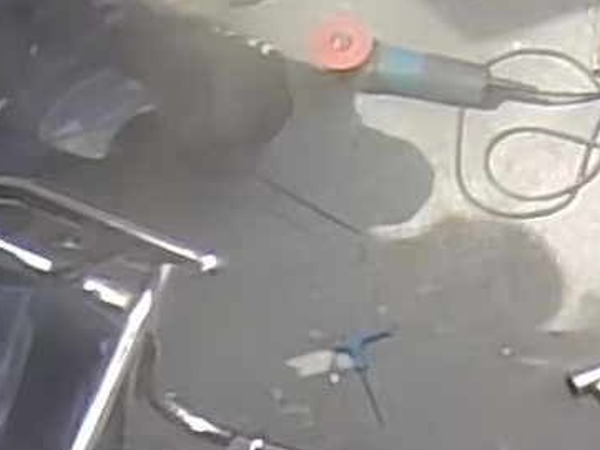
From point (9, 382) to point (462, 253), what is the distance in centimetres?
91.4

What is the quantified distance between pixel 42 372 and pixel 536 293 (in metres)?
0.885

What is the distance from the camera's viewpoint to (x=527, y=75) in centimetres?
161.7

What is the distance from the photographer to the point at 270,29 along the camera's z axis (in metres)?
1.668

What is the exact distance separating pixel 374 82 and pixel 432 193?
190 mm

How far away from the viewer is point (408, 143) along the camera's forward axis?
5.271 ft

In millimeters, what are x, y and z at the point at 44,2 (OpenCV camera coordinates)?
(-97, -85, 446)

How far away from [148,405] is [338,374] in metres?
0.402

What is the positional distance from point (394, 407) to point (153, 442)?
420 millimetres

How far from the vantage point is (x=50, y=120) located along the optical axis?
0.460m

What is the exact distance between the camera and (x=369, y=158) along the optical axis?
5.292 feet

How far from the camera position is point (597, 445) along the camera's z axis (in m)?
1.341

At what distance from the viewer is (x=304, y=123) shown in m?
1.611

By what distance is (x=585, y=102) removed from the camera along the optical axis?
1609 mm

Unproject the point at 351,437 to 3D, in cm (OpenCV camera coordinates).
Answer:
(6.4, 26.0, 138.1)

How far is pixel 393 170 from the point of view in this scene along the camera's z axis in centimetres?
159.6

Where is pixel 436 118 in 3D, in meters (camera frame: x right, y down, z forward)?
(0.197, -0.153, 1.611)
